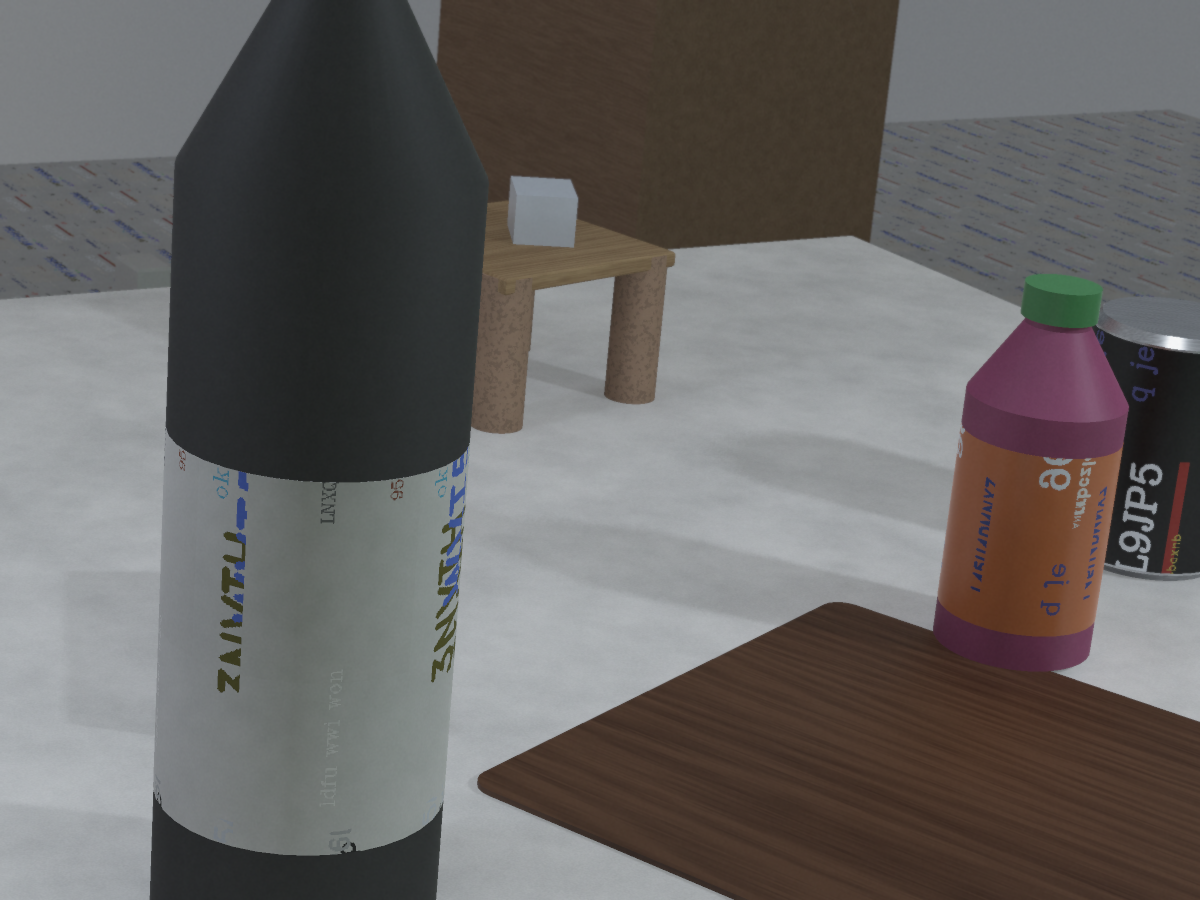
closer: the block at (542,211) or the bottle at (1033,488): bottle
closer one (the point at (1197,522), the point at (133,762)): point at (133,762)
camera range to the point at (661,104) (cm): 391.6
